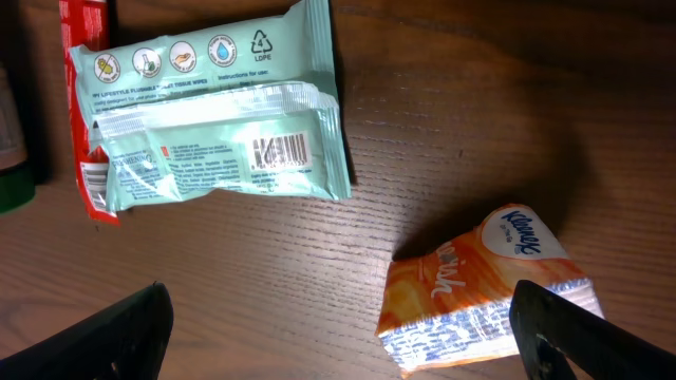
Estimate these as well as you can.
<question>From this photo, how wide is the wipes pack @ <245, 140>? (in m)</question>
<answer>0.044 metres, roughly.</answer>
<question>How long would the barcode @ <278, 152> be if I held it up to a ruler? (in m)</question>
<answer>Probably 0.027 metres.</answer>
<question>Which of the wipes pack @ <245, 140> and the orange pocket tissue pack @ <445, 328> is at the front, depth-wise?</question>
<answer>The orange pocket tissue pack.</answer>
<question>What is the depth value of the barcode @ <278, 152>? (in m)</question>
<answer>That's 0.153 metres.</answer>
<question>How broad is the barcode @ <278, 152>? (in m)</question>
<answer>Probably around 0.015 metres.</answer>
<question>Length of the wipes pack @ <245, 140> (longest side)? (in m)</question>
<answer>0.115 metres, roughly.</answer>
